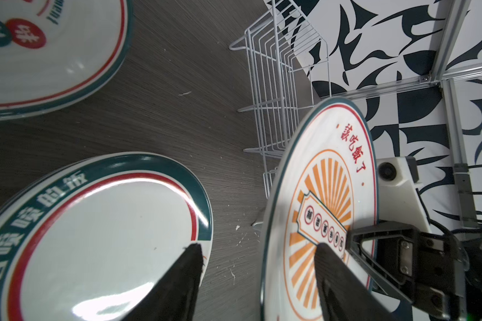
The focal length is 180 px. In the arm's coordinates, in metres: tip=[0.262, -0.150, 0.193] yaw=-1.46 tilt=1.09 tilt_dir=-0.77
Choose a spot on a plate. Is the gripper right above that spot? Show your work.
Plate: at (89, 236)
Going straight down, the gripper lands at: (255, 254)
Offset right in the picture ≈ -0.030 m
Offset up in the picture ≈ -0.007 m, after correcting for the viewing angle (in raw pixels, the point is above the landing spot)
Picture right, in the arm's axes = (cos(yaw), sin(yaw)) = (cos(-1.46), sin(-1.46)) = (0.111, -0.994)
Picture up, in the arm's axes = (-sin(yaw), cos(yaw)) = (0.994, 0.111)
Move = offset right * picture right + offset up * picture up = -0.030 * (0.111, -0.994) + (-0.007) * (0.994, 0.111) = (-0.010, 0.029) m
Goal = tip + move = (0.262, -0.150) + (-0.010, 0.029) = (0.252, -0.121) m
Distance to move = sqrt((-0.010)^2 + 0.029^2) = 0.031 m
Lined up (within 0.02 m)? 0.031 >= 0.02, so no
